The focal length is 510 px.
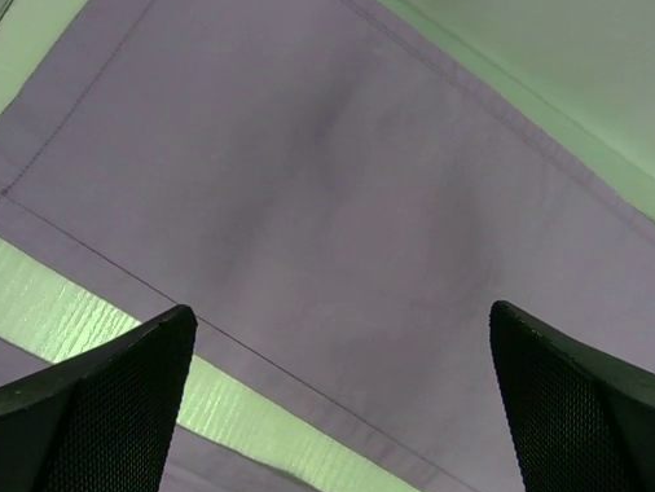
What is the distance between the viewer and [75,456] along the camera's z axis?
8.5 centimetres

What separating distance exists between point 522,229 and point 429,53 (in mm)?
103

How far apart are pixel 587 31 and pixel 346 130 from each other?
116 mm

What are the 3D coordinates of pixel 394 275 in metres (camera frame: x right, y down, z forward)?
(0.033, 0.014, 0.250)

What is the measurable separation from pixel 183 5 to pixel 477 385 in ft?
0.758

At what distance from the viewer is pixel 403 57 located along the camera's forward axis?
24.9 centimetres

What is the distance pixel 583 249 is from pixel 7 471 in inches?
10.96

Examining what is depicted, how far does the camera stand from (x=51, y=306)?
21.7 centimetres

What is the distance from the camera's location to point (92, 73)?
0.219m

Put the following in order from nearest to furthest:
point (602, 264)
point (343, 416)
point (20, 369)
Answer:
point (20, 369), point (343, 416), point (602, 264)

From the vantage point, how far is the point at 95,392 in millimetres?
92

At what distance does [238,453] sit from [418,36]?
0.720ft

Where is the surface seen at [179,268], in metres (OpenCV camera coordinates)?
(-0.066, 0.010, 0.228)

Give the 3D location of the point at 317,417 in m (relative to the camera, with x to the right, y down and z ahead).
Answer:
(-0.005, 0.082, 0.243)

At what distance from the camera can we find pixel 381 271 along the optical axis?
0.816 feet

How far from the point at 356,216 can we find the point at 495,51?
12.0 centimetres

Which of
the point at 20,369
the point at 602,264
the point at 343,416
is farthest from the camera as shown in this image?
the point at 602,264

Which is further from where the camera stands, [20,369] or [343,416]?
[343,416]

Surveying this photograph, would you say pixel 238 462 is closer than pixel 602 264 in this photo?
Yes

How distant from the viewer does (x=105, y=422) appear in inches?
3.77

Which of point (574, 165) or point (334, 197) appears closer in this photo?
point (334, 197)

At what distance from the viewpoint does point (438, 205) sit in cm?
25.5

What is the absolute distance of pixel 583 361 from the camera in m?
0.095
